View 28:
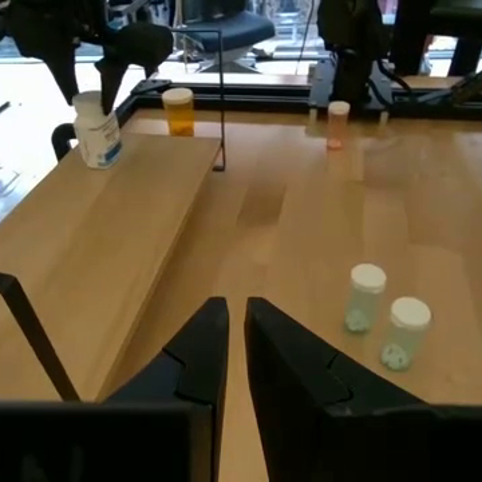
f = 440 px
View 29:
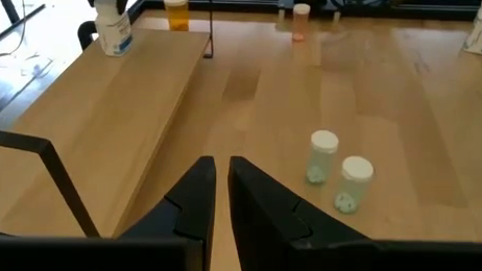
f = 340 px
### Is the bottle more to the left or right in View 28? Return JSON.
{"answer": "right"}

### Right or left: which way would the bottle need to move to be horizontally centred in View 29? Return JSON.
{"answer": "left"}

